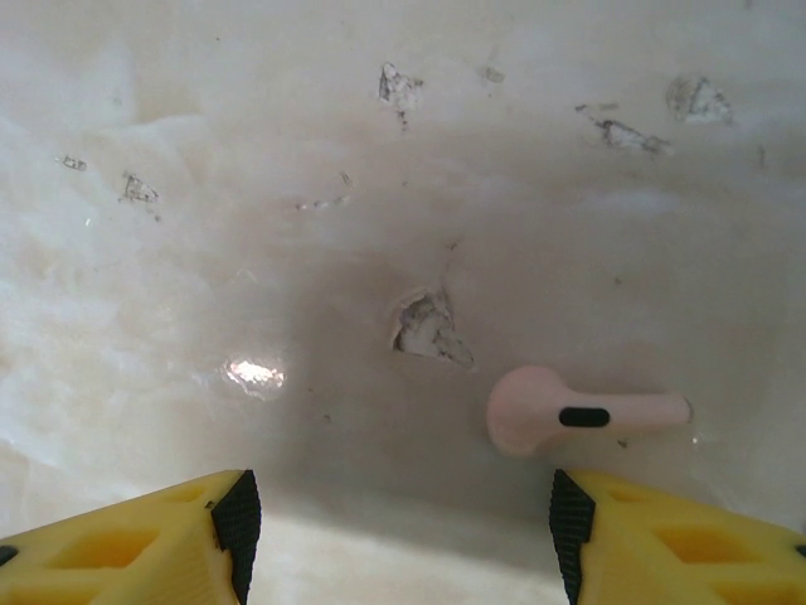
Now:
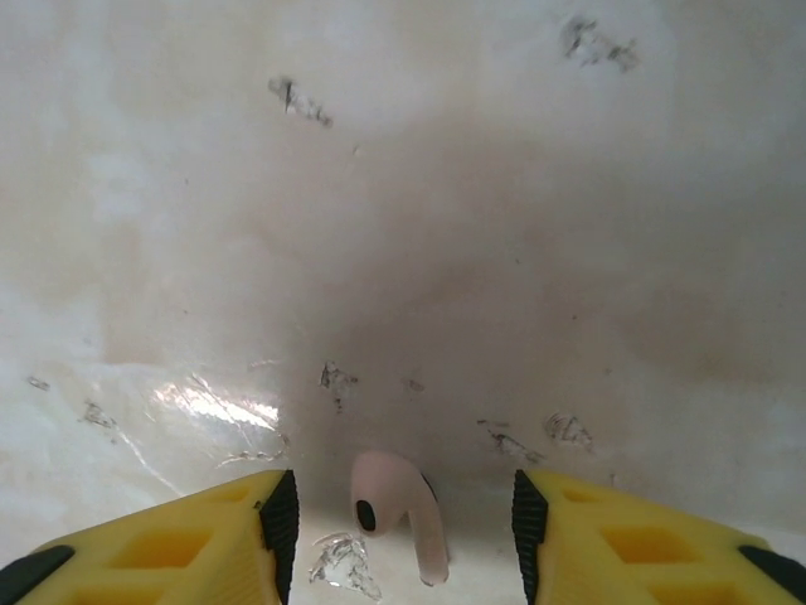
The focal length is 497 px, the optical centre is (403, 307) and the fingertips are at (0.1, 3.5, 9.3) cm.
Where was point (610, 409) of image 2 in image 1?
[754, 55]
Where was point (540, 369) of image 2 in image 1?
[653, 18]
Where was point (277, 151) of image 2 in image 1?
out of view
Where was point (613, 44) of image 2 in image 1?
out of view
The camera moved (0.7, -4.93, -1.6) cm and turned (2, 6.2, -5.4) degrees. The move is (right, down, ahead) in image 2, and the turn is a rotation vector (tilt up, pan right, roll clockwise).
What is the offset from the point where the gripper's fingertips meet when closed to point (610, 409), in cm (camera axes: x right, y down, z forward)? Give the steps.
In image 1: (754, 55)
Lens distortion: small
Without the rotation = (754, 55) rotated by (-2, -6.2, 5.4) degrees = (693, 121)
Shift in y = 121 - 409 = -288 px
Pixels from centre = 121 - 307 = -186 px
Depth = (focal length * move down - pixels from centre * move ahead) / shift = (497 * (-4.93) - (-186) * (-1.6)) / (-288) = (-2450.21 - 297.6) / (-288) = -2747.81 / (-288) = 9.5 cm
Right of the camera = (x - centre x) * depth / focal length = (610 - 403) * 9.5 / 497 = 4.0 cm
Down from the camera = (y - centre y) * depth / focal length = (409 - 307) * 9.5 / 497 = 1.9 cm
From the fingertips = (right, down, depth) - fingertips = (4.0, 1.9, 9.5) - (0.1, 3.5, 9.3) = (3.9, -1.6, 0.2) cm
Between the fingers? maybe
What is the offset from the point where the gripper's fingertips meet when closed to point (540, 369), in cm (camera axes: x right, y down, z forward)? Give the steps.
In image 1: (653, 18)
Lens distortion: small
Without the rotation = (653, 18) rotated by (-2, -6.2, 5.4) degrees = (608, 74)
Shift in y = 74 - 369 = -295 px
Pixels from centre = 74 - 307 = -233 px
Depth = (focal length * move down - pixels from centre * move ahead) / shift = (497 * (-4.93) - (-233) * (-1.6)) / (-295) = (-2450.21 - 372.8) / (-295) = -2823.01 / (-295) = 9.6 cm
Right of the camera = (x - centre x) * depth / focal length = (540 - 403) * 9.6 / 497 = 2.6 cm
Down from the camera = (y - centre y) * depth / focal length = (369 - 307) * 9.6 / 497 = 1.2 cm
From the fingertips = (right, down, depth) - fingertips = (2.6, 1.2, 9.6) - (0.1, 3.5, 9.3) = (2.5, -2.3, 0.3) cm
Between the fingers? no
